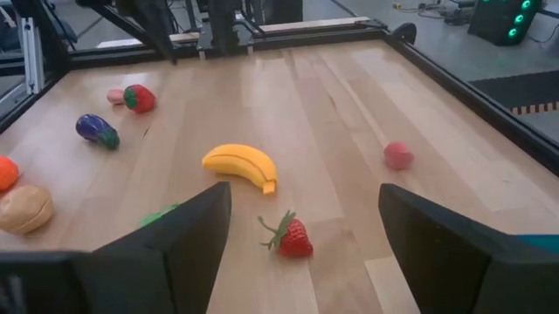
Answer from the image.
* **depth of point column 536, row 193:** 292mm
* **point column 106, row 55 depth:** 636mm
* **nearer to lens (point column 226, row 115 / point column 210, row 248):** Point column 210, row 248
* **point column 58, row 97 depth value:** 529mm
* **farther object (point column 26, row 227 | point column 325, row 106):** Point column 325, row 106
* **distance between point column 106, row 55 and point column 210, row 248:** 712mm
